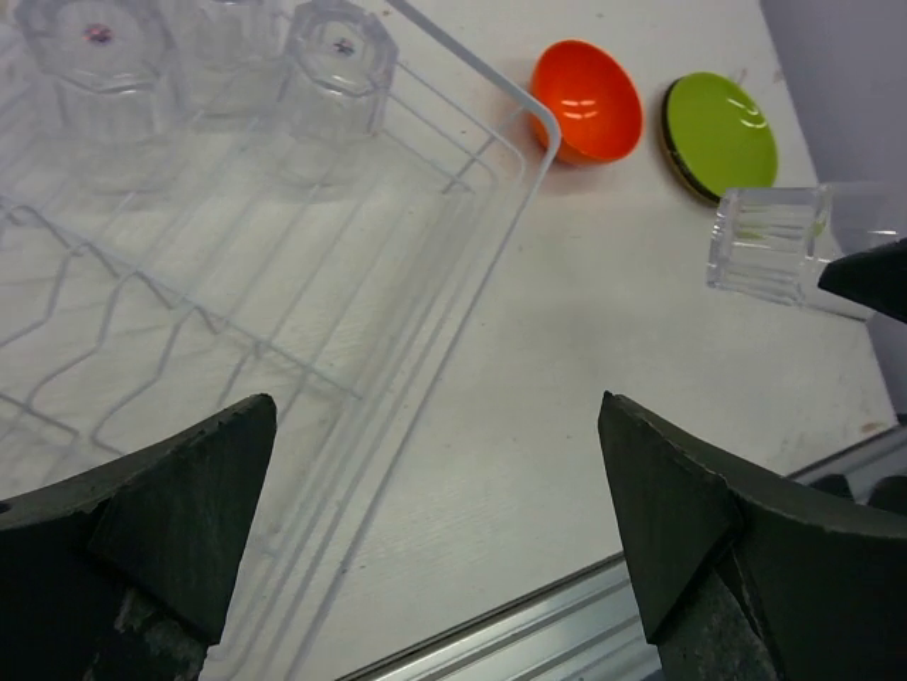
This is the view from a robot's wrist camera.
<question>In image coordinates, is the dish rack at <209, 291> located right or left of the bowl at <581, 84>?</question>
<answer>Left</answer>
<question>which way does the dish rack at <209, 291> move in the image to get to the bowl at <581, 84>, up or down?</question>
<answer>Up</answer>
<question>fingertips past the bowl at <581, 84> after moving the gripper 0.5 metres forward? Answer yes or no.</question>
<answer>Yes</answer>
